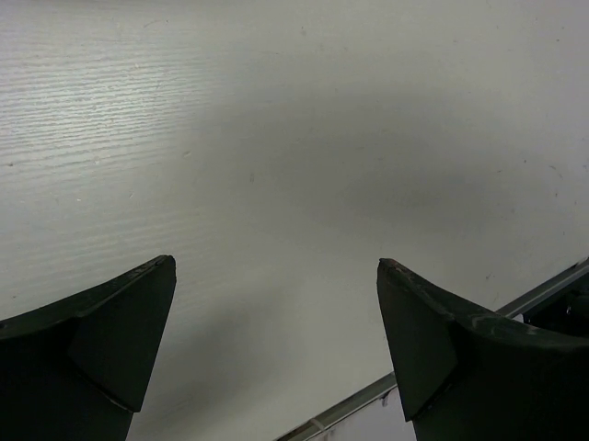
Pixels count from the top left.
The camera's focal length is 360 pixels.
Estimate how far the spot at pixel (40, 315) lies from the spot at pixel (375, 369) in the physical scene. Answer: They're about 300 mm apart.
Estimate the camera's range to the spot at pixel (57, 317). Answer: Roughly 83 mm.
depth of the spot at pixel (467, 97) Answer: Approximately 374 mm.
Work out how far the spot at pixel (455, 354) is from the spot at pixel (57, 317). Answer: roughly 90 mm
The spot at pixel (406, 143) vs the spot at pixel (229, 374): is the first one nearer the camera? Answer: no
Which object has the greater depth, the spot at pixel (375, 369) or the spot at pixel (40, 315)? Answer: That would be the spot at pixel (375, 369).
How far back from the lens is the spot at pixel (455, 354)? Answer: Looks like 78 mm.
